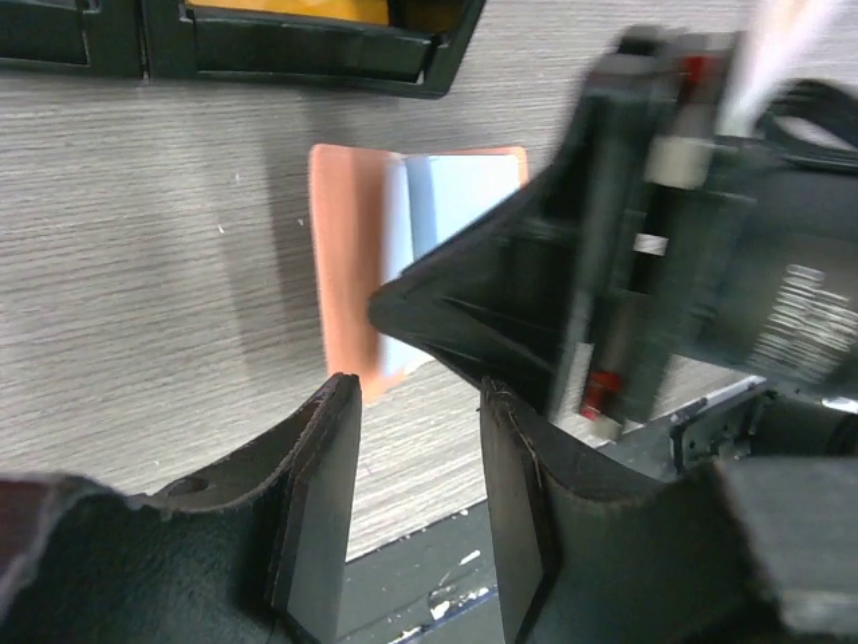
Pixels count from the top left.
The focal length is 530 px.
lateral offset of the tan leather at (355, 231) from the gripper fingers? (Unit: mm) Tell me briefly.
That's 25 mm left.

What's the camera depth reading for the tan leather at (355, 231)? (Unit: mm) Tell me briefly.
Somewhere near 207 mm.

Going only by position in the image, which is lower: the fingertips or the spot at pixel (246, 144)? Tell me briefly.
In the image, the fingertips appear lower than the spot at pixel (246, 144).

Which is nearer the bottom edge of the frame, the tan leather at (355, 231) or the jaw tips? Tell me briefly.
The jaw tips are nearer the bottom of the frame than the tan leather at (355, 231).

